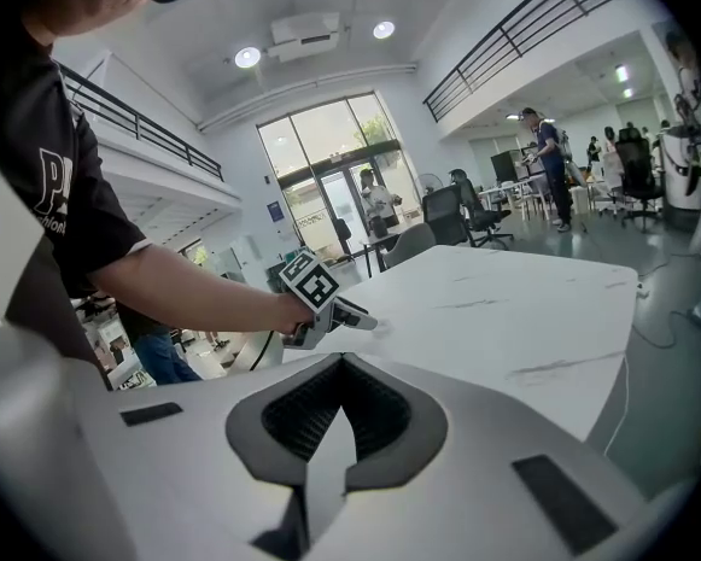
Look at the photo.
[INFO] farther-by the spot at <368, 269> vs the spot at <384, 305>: 1.9 m
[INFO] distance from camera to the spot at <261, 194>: 4.0 m
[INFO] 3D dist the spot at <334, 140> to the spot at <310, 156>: 0.8 m
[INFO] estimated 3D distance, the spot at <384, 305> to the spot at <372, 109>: 6.1 m
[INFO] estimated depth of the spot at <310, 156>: 4.1 m
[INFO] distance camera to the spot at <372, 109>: 4.0 m
